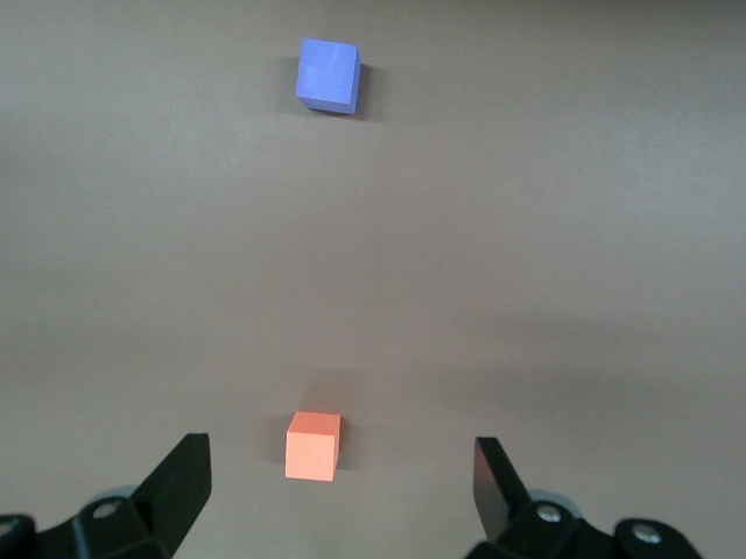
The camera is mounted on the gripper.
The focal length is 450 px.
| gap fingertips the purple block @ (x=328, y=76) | 43 centimeters |
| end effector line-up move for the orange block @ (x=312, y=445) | Left: 6 centimeters / down: 19 centimeters |
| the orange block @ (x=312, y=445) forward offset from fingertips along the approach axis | 37 centimeters |
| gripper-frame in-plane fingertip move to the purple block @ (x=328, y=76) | Left: 4 centimeters / up: 24 centimeters |
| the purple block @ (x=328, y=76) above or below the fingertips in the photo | Above |
